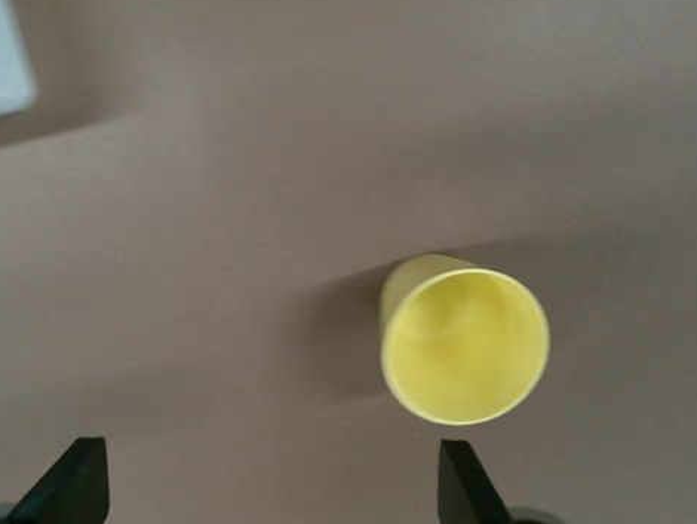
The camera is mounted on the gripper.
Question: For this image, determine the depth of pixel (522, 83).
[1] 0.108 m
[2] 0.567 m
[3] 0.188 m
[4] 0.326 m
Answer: 4

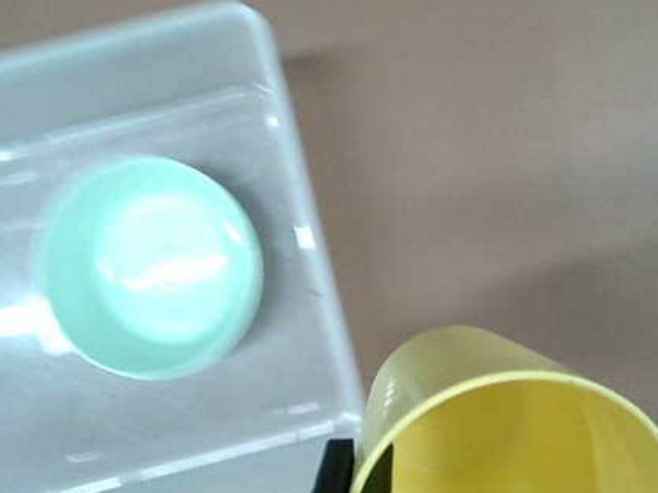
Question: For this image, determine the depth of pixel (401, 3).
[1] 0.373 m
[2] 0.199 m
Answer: 1

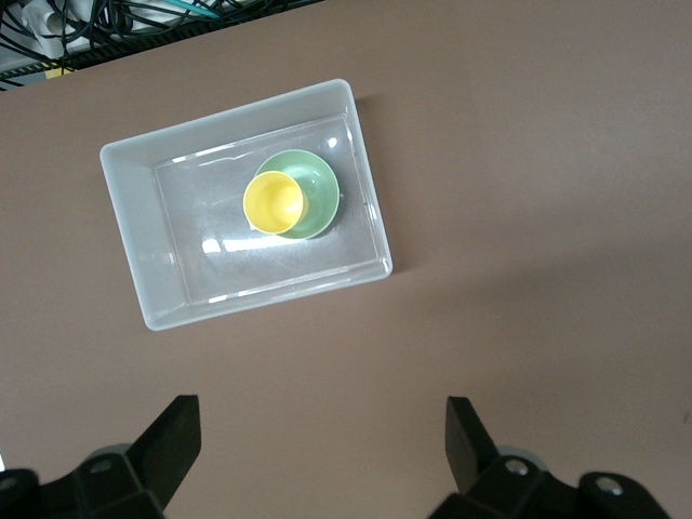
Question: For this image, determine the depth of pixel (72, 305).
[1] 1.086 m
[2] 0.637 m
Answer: 2

